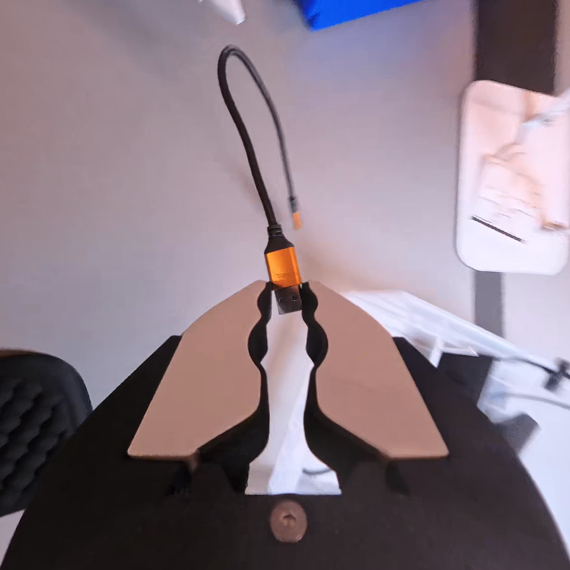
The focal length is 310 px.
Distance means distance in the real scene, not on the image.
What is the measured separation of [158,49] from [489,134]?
1.233ft

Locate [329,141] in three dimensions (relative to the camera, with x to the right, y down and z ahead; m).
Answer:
(0.049, -0.151, 0.340)

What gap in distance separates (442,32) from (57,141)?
0.427 m

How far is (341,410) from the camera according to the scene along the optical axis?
0.230ft

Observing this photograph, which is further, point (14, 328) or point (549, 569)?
point (14, 328)

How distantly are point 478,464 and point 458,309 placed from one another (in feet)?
1.174

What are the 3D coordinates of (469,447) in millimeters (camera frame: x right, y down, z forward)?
(39, 34, 62)

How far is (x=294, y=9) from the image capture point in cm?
33.5

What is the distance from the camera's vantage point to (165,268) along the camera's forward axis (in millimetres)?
295

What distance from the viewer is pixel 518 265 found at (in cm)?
39.0

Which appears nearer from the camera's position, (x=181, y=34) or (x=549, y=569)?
(x=549, y=569)

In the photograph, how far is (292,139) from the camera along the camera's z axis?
0.330 metres

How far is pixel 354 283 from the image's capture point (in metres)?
0.342

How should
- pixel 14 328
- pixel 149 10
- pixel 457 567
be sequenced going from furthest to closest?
1. pixel 149 10
2. pixel 14 328
3. pixel 457 567

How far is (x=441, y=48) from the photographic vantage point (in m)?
0.377

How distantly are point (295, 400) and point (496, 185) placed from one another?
345 mm

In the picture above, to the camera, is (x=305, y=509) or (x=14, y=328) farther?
(x=14, y=328)

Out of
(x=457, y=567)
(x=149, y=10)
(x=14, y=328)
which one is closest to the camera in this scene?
(x=457, y=567)

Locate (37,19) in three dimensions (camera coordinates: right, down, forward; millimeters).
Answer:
(-208, -221, 280)

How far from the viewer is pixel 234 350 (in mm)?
88

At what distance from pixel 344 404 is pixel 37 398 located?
0.938ft

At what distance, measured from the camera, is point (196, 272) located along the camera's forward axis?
0.990 feet

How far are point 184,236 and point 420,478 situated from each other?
0.933 feet
